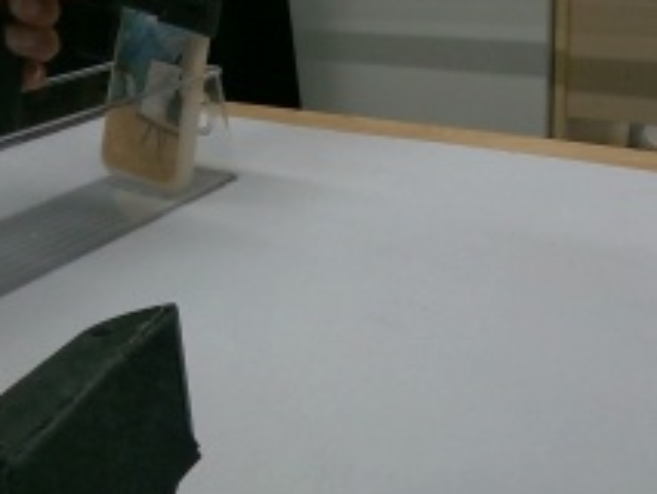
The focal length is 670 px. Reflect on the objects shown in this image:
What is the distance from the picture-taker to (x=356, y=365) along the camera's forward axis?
0.874ft

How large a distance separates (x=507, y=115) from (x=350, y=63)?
45.5 cm

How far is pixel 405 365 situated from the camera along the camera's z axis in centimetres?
26.1

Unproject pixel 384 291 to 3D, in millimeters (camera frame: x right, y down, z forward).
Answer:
(27, 21, 315)

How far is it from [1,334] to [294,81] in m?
1.41

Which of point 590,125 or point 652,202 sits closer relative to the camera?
point 652,202

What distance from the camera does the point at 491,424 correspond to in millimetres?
224

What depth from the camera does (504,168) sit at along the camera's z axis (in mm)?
433

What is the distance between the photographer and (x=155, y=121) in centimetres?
44.2

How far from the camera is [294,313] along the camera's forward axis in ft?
1.01

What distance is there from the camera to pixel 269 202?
0.43 m

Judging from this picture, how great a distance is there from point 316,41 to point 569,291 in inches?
64.16

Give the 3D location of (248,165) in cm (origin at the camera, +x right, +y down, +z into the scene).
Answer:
(-5.5, -5.7, 49.5)

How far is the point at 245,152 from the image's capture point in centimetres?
52.4

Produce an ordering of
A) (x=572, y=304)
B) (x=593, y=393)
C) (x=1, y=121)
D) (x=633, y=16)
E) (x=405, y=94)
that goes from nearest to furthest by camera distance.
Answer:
1. (x=593, y=393)
2. (x=572, y=304)
3. (x=1, y=121)
4. (x=633, y=16)
5. (x=405, y=94)

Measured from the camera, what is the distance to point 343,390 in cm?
25.4

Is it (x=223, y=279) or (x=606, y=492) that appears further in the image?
(x=223, y=279)

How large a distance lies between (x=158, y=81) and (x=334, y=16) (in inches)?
55.10

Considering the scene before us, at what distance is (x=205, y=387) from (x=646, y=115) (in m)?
1.38

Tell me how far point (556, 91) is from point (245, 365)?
4.506 ft

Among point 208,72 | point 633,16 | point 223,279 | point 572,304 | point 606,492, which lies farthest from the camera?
point 633,16

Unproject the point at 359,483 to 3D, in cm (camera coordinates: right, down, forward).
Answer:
(1.0, 7.5, 21.1)

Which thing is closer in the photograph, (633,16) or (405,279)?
(405,279)
